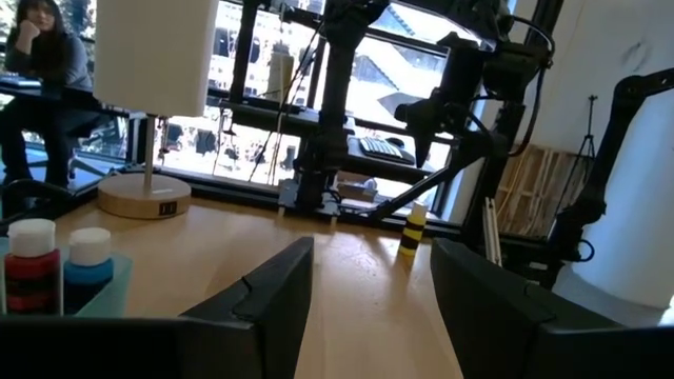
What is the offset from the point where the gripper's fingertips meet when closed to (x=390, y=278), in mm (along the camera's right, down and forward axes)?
(68, 114, 421)

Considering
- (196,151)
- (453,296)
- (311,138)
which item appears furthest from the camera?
(196,151)

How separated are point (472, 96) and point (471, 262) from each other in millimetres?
478

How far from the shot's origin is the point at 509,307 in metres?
0.065

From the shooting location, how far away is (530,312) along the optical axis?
0.202 ft

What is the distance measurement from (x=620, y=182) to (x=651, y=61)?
1002mm

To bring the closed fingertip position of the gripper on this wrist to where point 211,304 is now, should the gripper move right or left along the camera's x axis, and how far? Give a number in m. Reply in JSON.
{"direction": "left", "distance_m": 0.034}

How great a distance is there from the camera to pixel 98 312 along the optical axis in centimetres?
26.4

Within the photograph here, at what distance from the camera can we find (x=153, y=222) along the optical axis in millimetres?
532

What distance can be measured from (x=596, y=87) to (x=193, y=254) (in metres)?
3.686

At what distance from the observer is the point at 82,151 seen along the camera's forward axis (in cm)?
250.4

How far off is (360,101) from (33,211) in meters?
3.049

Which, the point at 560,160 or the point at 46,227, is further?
the point at 560,160

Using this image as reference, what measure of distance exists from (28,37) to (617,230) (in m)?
4.452

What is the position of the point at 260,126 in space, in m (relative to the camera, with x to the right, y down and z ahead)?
(-0.263, -0.218, 1.127)

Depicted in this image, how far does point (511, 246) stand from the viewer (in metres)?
0.763

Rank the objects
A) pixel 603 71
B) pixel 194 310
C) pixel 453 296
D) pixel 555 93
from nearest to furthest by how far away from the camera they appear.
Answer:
pixel 194 310
pixel 453 296
pixel 603 71
pixel 555 93

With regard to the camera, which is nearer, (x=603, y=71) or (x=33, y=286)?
(x=33, y=286)

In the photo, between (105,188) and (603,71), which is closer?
(105,188)

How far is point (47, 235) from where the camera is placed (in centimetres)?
26.8

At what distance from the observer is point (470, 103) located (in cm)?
50.9

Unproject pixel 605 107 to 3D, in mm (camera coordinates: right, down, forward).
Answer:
(2434, -781, 3098)

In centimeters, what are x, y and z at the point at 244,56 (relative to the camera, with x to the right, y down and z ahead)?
(-31.5, -45.2, 112.3)

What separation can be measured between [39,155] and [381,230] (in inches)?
102.06

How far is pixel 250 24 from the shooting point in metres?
1.096

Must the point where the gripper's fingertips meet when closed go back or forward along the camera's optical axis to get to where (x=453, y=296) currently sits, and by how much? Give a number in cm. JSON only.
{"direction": "back", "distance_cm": 2.0}

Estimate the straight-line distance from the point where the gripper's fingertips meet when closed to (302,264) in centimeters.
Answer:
3.1
